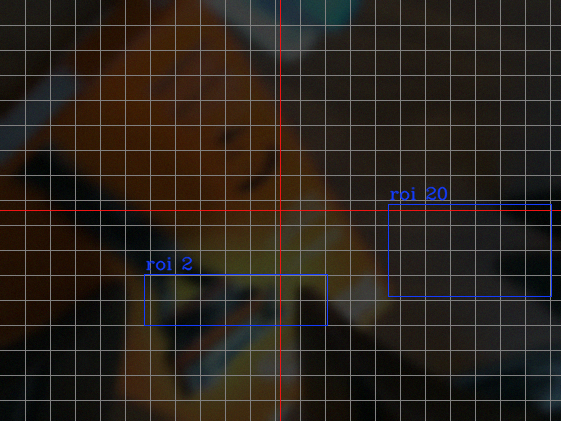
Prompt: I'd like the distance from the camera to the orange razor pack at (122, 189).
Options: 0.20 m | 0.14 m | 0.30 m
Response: 0.14 m

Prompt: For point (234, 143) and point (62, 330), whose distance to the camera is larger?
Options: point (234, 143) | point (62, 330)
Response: point (234, 143)

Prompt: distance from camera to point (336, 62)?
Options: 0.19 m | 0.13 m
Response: 0.19 m

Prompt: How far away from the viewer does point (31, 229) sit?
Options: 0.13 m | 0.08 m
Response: 0.13 m

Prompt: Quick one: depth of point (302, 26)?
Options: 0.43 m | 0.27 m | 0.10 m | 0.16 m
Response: 0.16 m

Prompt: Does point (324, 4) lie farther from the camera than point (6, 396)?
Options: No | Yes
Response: Yes

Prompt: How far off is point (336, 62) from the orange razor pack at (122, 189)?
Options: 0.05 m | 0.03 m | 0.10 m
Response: 0.10 m

